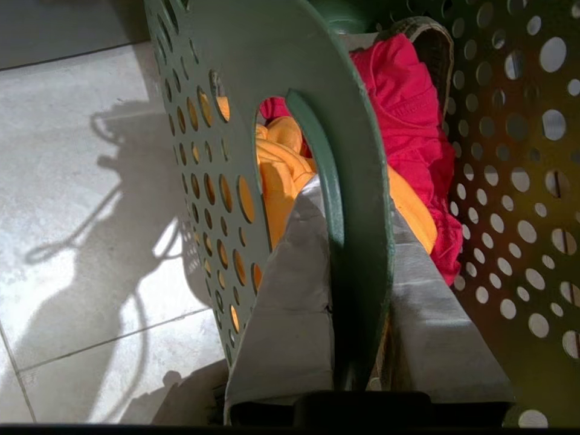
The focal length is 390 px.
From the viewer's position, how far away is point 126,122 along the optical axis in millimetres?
595

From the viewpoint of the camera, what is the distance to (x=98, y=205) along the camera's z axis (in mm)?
582

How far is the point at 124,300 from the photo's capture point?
1.950 feet

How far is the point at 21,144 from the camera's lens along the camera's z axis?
0.55 metres

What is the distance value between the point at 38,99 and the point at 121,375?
16.37 inches

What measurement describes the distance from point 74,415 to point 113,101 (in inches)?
18.30

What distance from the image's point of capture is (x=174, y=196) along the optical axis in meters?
0.62

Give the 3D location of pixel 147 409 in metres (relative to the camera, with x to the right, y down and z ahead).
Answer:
(-0.221, 0.298, 0.607)

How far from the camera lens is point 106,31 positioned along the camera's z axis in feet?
1.77

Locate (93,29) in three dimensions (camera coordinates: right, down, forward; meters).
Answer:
(-0.258, -0.246, 0.523)

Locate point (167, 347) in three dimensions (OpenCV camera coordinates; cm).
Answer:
(-19.2, 20.4, 61.6)

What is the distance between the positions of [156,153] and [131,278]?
0.637 ft

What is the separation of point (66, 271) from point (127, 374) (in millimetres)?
180

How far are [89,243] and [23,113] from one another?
198mm

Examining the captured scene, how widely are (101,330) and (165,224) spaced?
0.595 feet

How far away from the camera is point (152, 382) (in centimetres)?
60.9

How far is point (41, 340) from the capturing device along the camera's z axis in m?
0.56

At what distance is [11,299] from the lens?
0.55 m
